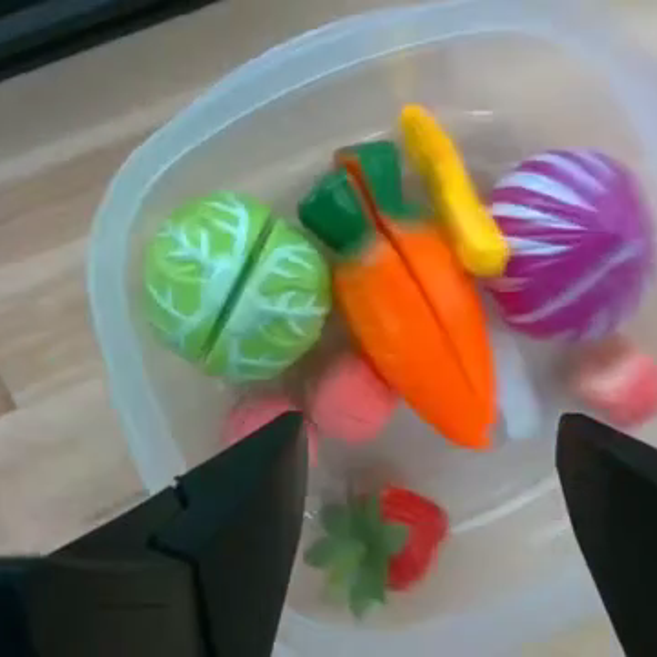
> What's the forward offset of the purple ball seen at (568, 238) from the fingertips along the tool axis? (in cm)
6.4
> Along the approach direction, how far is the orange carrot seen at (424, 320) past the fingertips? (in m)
0.055
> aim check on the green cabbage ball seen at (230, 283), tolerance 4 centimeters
Nope.
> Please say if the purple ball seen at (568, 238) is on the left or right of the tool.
right
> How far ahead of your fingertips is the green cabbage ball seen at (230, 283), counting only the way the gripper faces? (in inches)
1.9
